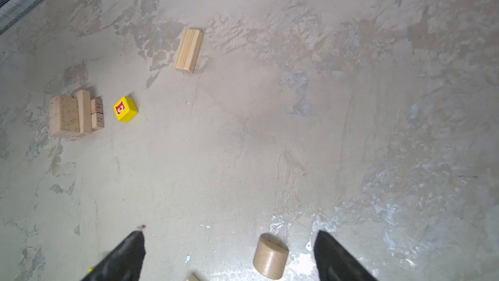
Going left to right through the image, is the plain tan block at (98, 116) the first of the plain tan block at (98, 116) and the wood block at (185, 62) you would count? yes
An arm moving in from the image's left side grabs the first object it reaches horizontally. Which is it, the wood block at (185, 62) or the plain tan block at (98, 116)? the plain tan block
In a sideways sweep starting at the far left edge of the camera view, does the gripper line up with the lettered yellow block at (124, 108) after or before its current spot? before
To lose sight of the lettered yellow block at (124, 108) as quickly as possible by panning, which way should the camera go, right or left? right
